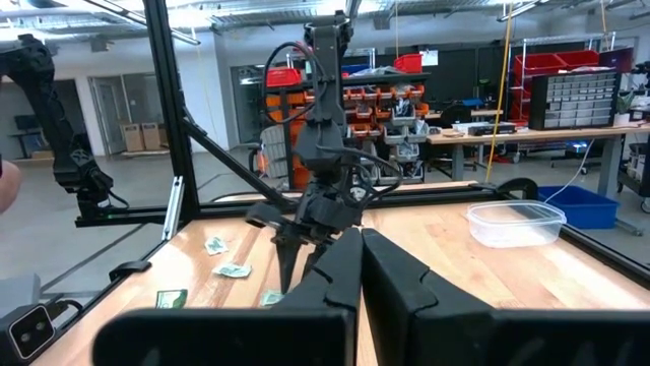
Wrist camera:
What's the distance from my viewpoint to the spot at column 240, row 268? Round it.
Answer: Close to 21 inches.
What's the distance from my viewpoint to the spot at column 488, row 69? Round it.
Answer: Close to 172 inches.
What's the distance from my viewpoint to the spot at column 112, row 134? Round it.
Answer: Close to 198 inches.
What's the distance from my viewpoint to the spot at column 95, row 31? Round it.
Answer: Close to 185 inches.
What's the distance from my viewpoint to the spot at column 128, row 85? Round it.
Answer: Close to 193 inches.
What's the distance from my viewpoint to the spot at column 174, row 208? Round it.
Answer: Close to 28 inches.
